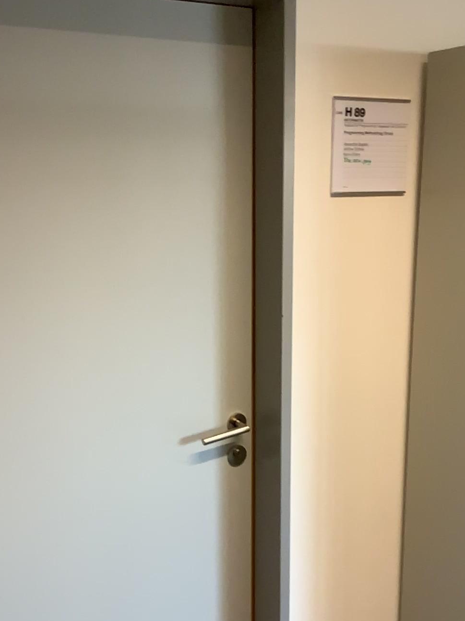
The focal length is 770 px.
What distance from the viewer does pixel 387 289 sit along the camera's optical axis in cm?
189

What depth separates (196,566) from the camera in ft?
6.37

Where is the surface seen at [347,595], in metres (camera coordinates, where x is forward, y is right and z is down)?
(2.00, 0.30, 0.75)

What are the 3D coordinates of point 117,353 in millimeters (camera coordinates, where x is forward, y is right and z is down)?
(1747, -262, 98)

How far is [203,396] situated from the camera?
188cm

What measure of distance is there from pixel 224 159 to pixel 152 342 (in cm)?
46

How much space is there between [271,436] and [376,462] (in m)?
0.31

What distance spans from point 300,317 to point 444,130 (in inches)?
21.4

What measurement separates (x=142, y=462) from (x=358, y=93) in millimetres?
994

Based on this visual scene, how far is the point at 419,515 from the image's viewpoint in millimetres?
1937

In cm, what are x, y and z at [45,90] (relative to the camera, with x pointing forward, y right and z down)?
(158, -38, -45)

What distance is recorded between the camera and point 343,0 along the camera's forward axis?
1.71 m

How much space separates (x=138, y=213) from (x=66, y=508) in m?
0.69

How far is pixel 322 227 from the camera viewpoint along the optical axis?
1781 millimetres

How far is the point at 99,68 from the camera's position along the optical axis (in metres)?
1.62

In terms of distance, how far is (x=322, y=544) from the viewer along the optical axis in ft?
6.33

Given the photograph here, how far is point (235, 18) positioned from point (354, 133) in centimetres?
37

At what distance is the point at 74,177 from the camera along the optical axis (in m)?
1.64
